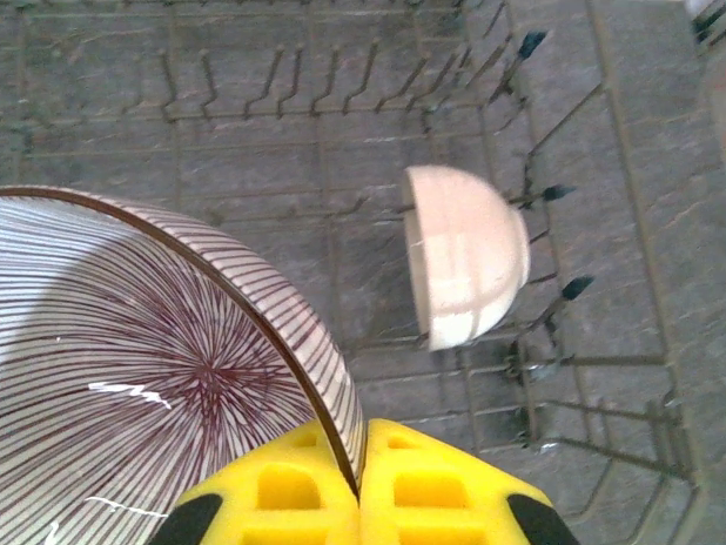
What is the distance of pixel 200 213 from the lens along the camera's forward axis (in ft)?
1.21

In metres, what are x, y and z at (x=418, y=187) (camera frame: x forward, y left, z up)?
(0.252, -0.031, 0.047)

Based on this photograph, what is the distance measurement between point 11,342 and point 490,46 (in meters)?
0.45

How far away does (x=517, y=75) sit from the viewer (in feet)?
1.42

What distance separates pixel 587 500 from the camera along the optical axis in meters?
0.35

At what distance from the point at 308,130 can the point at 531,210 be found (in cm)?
20.7

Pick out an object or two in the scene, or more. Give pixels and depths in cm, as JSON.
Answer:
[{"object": "striped bowl", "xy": [159, 370], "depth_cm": 12.7}]

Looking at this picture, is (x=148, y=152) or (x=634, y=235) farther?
(x=634, y=235)

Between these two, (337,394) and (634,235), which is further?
(634,235)

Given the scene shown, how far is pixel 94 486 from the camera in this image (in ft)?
0.41

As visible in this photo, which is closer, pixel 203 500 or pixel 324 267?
pixel 203 500

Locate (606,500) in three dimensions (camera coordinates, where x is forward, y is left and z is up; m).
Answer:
(0.355, -0.190, -0.178)

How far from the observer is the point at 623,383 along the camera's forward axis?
37.8cm

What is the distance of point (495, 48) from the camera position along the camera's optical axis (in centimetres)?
43.6

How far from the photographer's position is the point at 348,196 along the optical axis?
386 millimetres

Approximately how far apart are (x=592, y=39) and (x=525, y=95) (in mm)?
104

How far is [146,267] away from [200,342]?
25mm

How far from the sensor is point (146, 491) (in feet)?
0.41
